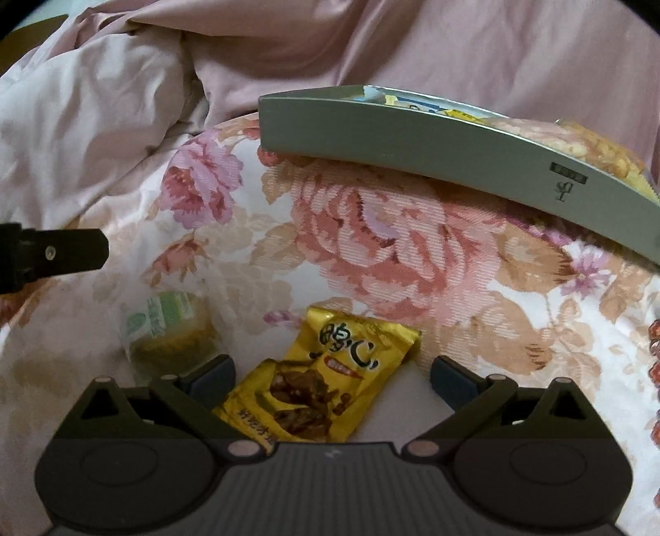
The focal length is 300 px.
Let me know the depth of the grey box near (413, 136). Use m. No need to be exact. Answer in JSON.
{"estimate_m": 0.14}
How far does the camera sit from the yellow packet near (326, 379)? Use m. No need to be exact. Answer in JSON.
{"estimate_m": 0.14}
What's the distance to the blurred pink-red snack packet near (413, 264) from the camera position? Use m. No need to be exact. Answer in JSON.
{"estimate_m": null}
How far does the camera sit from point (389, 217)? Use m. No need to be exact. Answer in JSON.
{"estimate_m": 0.19}
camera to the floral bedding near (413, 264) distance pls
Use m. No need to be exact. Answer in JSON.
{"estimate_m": 0.19}
